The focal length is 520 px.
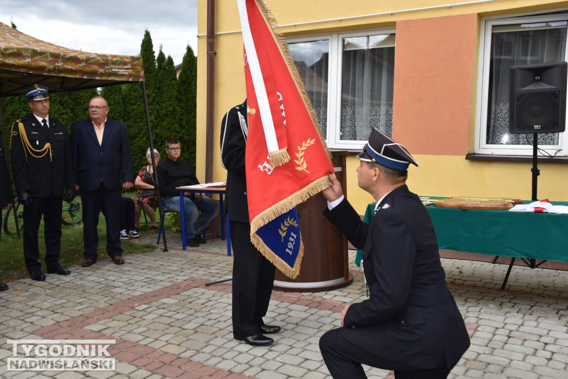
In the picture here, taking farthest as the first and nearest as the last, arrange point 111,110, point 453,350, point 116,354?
point 111,110 > point 116,354 > point 453,350

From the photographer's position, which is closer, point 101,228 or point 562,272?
point 562,272

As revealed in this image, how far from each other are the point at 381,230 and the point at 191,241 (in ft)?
20.1

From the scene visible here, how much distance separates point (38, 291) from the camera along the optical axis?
5570 mm

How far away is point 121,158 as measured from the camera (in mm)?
6926

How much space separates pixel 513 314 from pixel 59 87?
22.0 feet

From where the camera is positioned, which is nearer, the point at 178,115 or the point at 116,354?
the point at 116,354

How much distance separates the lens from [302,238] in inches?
208

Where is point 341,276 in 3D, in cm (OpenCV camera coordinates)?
(62, 93, 559)

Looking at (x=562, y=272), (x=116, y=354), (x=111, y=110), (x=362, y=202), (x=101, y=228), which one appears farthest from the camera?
(x=111, y=110)

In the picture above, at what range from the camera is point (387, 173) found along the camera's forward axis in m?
2.40

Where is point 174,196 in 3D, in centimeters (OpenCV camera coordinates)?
(-172, 11, 814)

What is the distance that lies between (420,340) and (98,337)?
9.83 feet

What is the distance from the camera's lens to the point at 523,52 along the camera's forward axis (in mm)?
6992

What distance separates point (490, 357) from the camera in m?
3.81

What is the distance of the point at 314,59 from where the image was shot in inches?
337

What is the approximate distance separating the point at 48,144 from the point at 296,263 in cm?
373

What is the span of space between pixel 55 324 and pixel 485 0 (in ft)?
20.5

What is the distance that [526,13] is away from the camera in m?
6.74

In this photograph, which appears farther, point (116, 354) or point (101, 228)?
point (101, 228)

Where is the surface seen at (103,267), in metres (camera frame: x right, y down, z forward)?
(-2.32, 1.00, 6.68)

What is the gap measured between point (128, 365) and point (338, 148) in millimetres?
5499

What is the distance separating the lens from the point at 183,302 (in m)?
5.18
